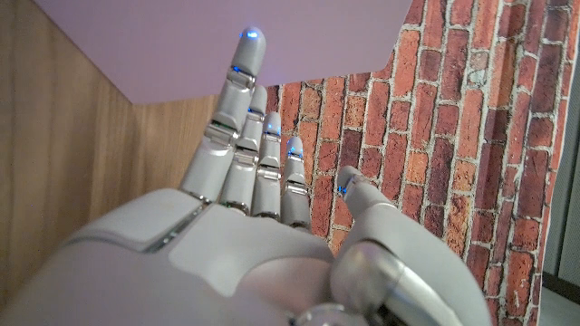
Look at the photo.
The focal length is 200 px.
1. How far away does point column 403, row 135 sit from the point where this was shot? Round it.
62 centimeters
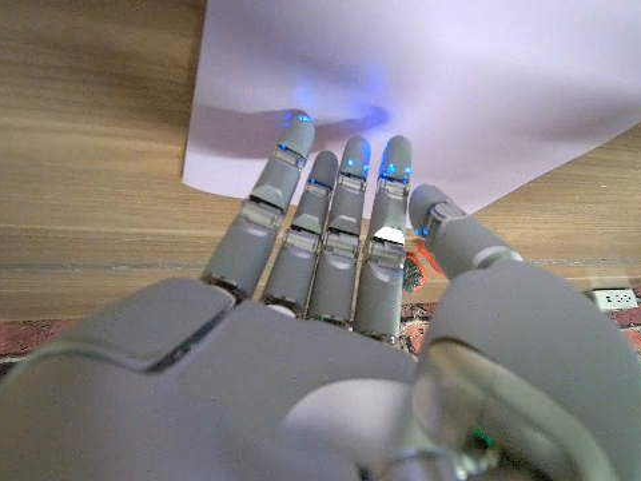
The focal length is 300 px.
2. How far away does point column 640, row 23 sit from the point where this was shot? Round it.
11 centimeters
